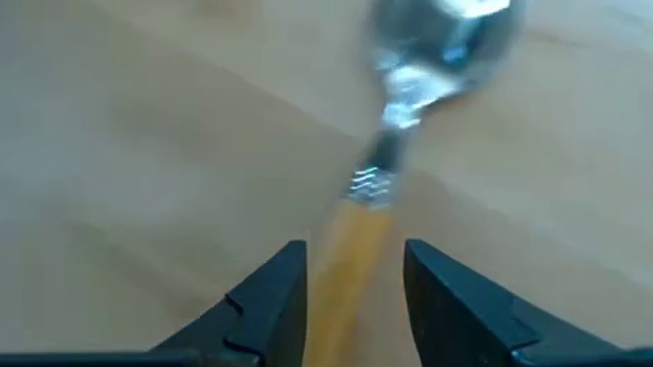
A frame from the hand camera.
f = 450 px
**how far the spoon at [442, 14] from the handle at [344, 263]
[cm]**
7.9 cm.

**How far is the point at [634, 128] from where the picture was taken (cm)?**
13.0 cm.

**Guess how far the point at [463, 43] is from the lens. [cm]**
13.2 cm.

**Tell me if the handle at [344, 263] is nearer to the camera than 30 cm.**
Yes.

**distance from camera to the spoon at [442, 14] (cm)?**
13.3 cm.

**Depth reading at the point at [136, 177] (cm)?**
14.0 cm.

